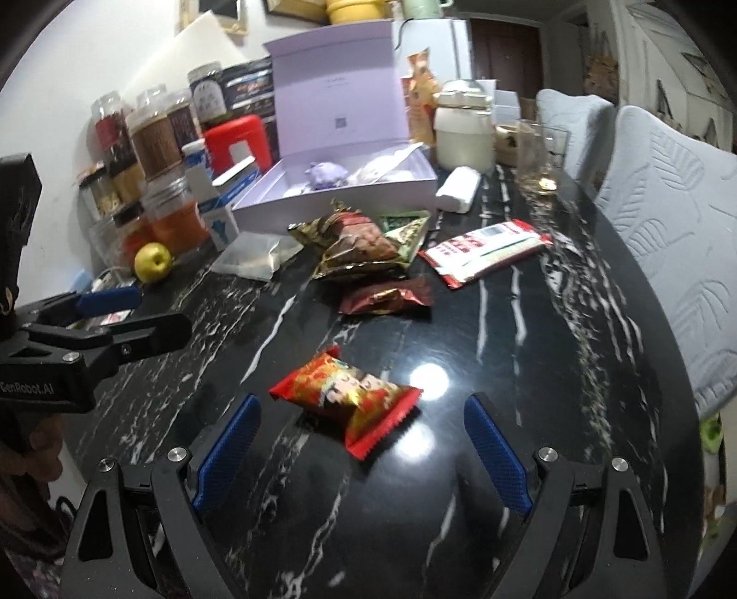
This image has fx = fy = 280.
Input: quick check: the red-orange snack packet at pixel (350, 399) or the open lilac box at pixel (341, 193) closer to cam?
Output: The red-orange snack packet
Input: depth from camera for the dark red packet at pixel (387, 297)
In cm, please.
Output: 20.7 centimetres
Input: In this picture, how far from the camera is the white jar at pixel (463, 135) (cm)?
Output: 34.9 centimetres
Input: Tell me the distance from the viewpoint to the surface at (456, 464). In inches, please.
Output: 5.0 inches
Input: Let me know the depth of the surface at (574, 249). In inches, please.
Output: 9.5 inches
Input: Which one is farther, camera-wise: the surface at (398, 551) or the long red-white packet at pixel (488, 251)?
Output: The long red-white packet at pixel (488, 251)
